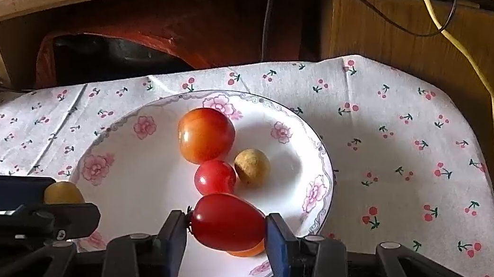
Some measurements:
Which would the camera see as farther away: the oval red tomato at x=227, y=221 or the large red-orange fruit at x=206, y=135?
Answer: the large red-orange fruit
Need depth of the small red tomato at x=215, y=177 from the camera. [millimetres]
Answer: 235 mm
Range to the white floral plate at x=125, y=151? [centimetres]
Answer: 27.8 cm
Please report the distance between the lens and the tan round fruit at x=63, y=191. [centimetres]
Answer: 17.3 cm
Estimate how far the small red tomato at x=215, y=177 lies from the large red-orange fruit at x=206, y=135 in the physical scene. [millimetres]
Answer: 33 mm
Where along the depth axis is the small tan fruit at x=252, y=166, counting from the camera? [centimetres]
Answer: 23.6 cm
